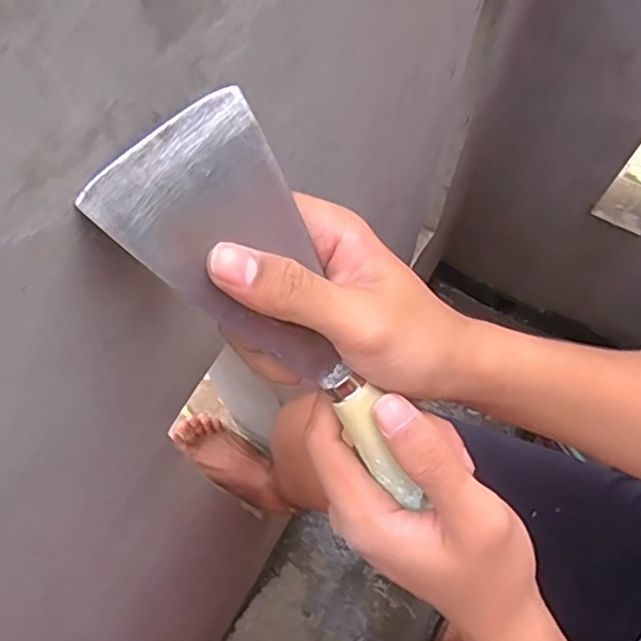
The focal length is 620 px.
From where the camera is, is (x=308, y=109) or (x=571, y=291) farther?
(x=571, y=291)

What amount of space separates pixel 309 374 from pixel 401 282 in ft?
0.173

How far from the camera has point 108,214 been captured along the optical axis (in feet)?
0.708

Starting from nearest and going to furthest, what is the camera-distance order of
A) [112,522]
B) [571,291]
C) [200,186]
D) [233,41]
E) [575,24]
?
[200,186], [233,41], [112,522], [575,24], [571,291]

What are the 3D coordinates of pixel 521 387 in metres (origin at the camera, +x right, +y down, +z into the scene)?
(0.093, 0.031, 0.285)

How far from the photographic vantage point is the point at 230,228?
230 mm

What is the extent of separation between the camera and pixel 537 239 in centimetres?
138.0

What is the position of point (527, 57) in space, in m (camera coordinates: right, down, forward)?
(0.341, -0.433, 1.014)

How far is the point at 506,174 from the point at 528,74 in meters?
0.249

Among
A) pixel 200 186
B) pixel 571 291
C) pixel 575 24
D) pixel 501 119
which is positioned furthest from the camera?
pixel 571 291

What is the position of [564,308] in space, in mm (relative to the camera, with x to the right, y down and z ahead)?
(606, -29, 1531)

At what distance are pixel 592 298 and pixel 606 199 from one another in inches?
12.76

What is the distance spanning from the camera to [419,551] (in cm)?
25.2

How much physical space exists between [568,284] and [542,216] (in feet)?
0.759

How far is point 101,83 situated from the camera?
195 millimetres

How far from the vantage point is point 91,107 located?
0.196 metres

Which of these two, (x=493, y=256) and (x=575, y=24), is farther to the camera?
(x=493, y=256)

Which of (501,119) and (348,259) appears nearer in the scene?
(348,259)

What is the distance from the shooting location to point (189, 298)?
229 mm

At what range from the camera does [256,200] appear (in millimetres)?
234

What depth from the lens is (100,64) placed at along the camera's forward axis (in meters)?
0.189

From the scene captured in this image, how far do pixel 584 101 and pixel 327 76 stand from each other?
0.850 meters
